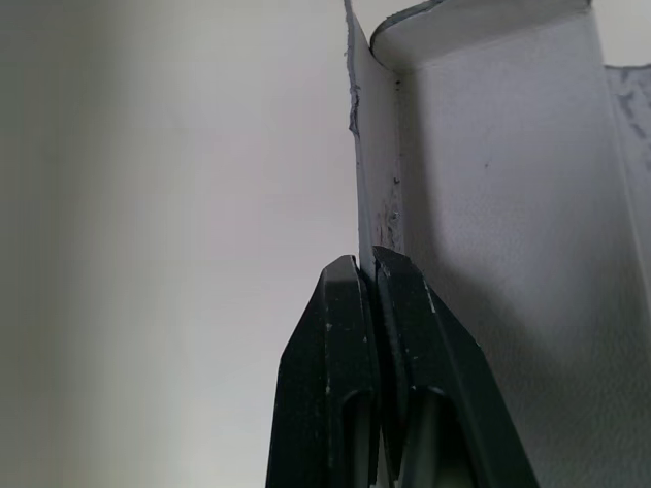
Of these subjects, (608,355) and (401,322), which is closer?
(401,322)

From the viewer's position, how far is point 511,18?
0.372 ft

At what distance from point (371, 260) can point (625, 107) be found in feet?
0.255

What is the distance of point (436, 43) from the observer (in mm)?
120

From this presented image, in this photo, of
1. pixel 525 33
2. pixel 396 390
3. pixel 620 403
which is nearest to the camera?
pixel 396 390

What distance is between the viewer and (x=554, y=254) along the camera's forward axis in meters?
0.099

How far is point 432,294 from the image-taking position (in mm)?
72

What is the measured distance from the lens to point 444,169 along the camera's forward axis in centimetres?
11.6

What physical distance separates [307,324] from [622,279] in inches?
2.93

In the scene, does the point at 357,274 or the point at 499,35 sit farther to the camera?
the point at 499,35

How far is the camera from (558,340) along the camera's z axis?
0.092 metres

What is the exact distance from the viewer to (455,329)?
0.216 feet

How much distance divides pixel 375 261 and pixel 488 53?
8.2cm

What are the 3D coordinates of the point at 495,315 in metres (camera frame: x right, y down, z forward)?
(0.041, 0.017, 0.098)

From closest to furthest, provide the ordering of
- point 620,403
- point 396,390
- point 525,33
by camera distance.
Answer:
1. point 396,390
2. point 620,403
3. point 525,33

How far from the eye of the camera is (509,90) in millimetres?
117

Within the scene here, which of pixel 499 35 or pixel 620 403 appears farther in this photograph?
pixel 499 35

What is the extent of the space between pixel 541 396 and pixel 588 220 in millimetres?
44

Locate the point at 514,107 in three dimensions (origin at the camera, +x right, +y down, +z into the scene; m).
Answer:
(0.053, -0.039, 0.115)

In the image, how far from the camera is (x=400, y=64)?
12.5cm

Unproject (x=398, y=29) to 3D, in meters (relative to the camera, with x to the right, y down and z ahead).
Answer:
(0.021, -0.060, 0.114)

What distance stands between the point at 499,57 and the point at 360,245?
0.256 ft
